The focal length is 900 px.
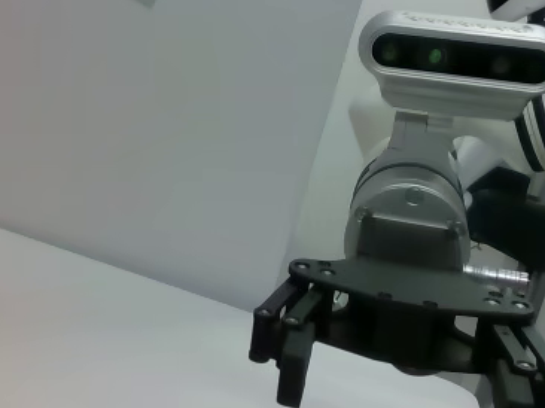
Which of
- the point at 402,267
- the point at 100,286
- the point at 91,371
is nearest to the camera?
the point at 402,267

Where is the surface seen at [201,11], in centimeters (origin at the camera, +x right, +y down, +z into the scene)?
(-6.7, -18.5, 86.1)

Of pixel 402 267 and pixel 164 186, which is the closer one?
pixel 402 267

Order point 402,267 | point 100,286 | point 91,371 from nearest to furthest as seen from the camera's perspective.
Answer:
point 402,267 → point 91,371 → point 100,286

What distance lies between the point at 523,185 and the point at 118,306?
5.147ft

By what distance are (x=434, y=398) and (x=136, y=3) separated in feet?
1.479

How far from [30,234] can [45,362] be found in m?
0.328

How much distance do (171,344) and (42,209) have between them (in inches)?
10.32

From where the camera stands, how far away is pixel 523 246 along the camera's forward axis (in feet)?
7.146

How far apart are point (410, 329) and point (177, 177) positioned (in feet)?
1.704

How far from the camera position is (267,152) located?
2.868 feet

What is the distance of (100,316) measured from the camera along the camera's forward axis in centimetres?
72.1

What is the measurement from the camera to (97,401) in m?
0.563

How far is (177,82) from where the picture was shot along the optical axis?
87.0cm

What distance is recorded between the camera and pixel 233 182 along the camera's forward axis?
2.886 feet

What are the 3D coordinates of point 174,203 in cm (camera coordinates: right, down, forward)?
(-9.5, 0.0, 88.5)

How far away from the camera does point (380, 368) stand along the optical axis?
0.825 m

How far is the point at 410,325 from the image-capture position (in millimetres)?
390

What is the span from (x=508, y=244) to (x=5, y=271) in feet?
5.307

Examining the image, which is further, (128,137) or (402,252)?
(128,137)

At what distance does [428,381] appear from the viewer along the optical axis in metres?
0.829

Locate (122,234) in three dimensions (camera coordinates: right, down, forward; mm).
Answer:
(-148, 31, 892)

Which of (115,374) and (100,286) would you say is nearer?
(115,374)
